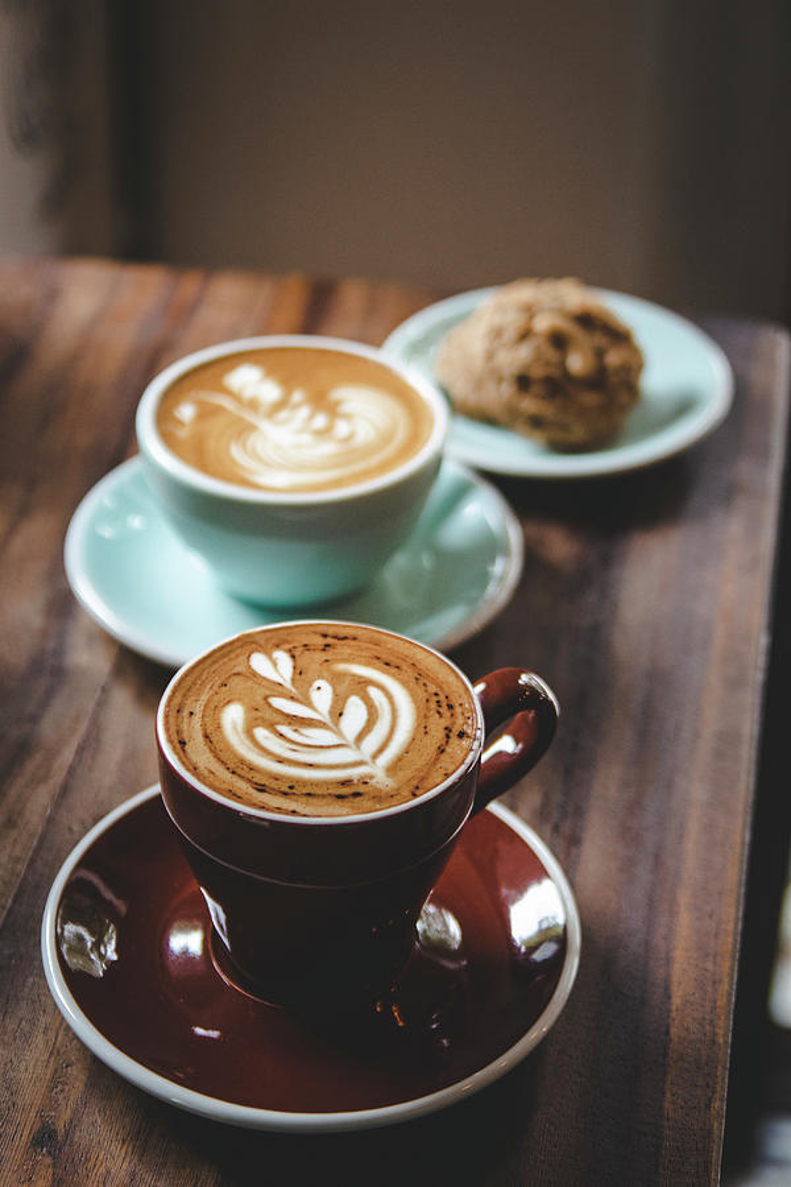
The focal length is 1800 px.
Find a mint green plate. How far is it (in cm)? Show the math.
Pixel: (203, 616)
Opposite edges: (69, 577), (520, 569)
Span in pixels = √((520 − 69)² + (577 − 569)²) = 451 px
True span ≈ 15.7 cm
Depth = focal length × true span ÷ span in pixels = 1800 × 15.7 ÷ 451 = 62.7 cm
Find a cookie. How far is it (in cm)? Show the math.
Pixel: (542, 363)
Opposite edges: (442, 342), (637, 384)
Span in pixels = √((637 − 442)² + (384 − 342)²) = 199 px
True span ≈ 8.2 cm
Depth = focal length × true span ÷ span in pixels = 1800 × 8.2 ÷ 199 = 74.2 cm
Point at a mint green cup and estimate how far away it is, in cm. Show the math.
Pixel: (290, 522)
Opposite edges: (150, 486), (419, 512)
Span in pixels = √((419 − 150)² + (512 − 486)²) = 270 px
True span ≈ 8.9 cm
Depth = focal length × true span ÷ span in pixels = 1800 × 8.9 ÷ 270 = 59.3 cm
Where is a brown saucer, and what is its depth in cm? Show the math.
Pixel: (280, 1053)
Opposite edges: (46, 973), (568, 989)
Span in pixels = √((568 − 46)² + (989 − 973)²) = 522 px
True span ≈ 13.3 cm
Depth = focal length × true span ÷ span in pixels = 1800 × 13.3 ÷ 522 = 45.9 cm
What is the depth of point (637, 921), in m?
0.511
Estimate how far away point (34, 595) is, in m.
0.628
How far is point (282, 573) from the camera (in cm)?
59.6
